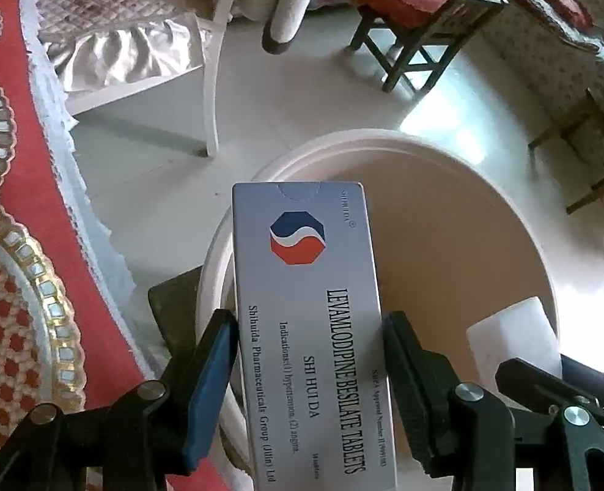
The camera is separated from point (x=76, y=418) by 7.1 centimeters.
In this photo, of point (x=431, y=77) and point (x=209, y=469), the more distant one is point (x=431, y=77).
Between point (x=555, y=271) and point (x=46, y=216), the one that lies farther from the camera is point (x=555, y=271).
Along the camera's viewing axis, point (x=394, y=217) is 34.0 centimeters out.
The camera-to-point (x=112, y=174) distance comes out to 91.8 centimeters.
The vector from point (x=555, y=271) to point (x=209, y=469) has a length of 148.3 centimeters.
